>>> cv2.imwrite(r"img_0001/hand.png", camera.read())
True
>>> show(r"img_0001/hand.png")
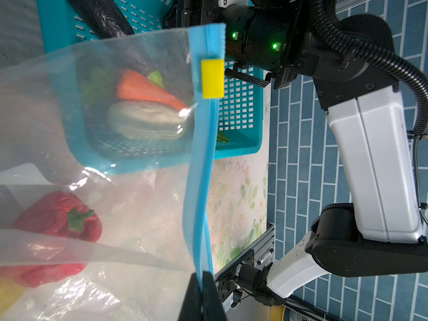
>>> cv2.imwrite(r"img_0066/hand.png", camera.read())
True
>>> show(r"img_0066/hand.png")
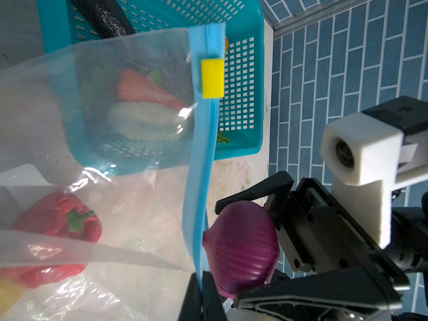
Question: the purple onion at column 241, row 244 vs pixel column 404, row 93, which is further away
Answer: pixel column 404, row 93

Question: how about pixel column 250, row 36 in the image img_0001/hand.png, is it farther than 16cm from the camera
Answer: yes

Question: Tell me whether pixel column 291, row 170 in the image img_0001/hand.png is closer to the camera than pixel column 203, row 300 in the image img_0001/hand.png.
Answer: no

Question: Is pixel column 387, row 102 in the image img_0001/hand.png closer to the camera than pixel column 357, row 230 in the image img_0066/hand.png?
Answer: no

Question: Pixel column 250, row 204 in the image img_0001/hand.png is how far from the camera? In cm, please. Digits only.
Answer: 62.3

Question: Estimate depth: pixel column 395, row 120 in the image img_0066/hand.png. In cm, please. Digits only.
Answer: 9.5

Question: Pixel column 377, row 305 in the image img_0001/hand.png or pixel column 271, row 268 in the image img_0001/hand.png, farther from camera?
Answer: pixel column 377, row 305 in the image img_0001/hand.png

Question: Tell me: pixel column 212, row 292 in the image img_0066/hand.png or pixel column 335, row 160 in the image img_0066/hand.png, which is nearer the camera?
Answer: pixel column 212, row 292 in the image img_0066/hand.png

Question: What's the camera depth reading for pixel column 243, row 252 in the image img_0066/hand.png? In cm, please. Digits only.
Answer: 11.8

